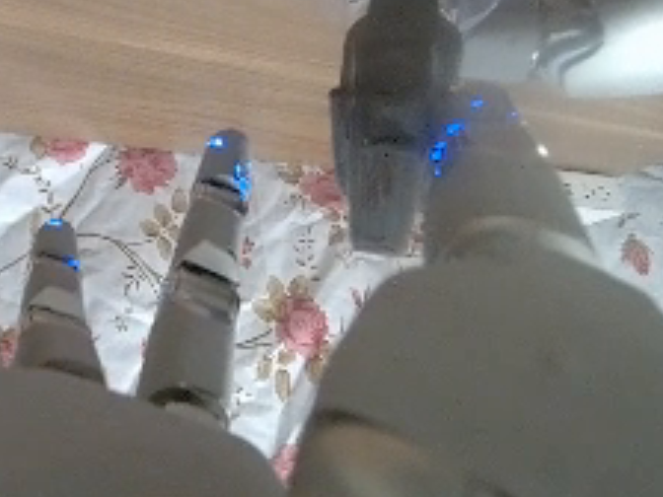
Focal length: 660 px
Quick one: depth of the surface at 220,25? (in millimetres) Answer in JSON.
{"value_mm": 455}
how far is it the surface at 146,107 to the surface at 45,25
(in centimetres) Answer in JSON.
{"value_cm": 14}
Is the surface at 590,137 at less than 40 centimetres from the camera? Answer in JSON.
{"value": false}
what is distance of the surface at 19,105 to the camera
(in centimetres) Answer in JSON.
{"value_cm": 50}
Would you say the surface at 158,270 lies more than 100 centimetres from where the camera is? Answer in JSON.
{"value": false}
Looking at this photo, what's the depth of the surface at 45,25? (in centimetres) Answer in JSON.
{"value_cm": 41}
